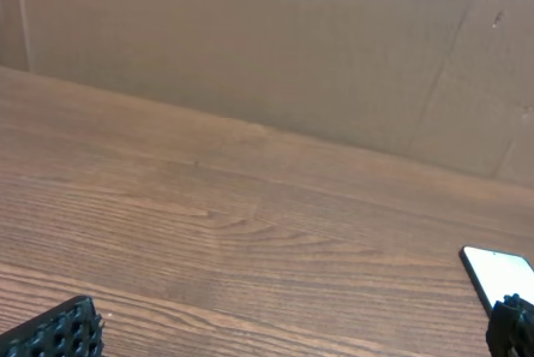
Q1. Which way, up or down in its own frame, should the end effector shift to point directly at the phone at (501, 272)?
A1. Down.

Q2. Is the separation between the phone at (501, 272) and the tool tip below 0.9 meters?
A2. Yes.

